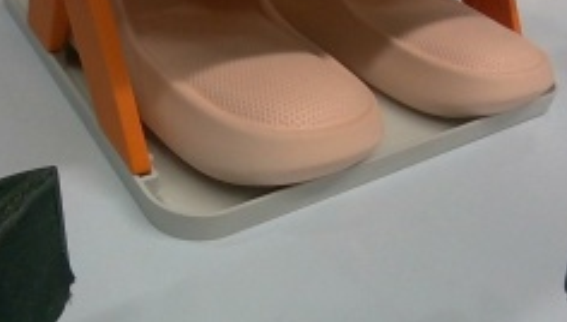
So how far away from us is the pink slides located at [320, 58] in this picture? In cm, please. Answer in JSON. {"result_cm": 22.7}
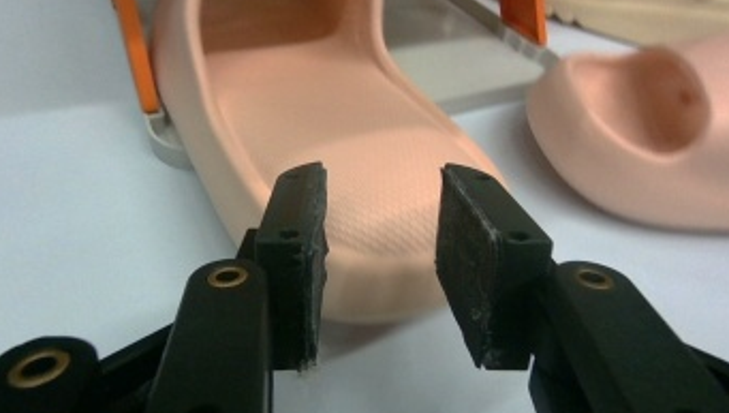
So how far away from us is point [95, 148] in this picture? In cm, please. Answer in JSON. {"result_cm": 19.9}
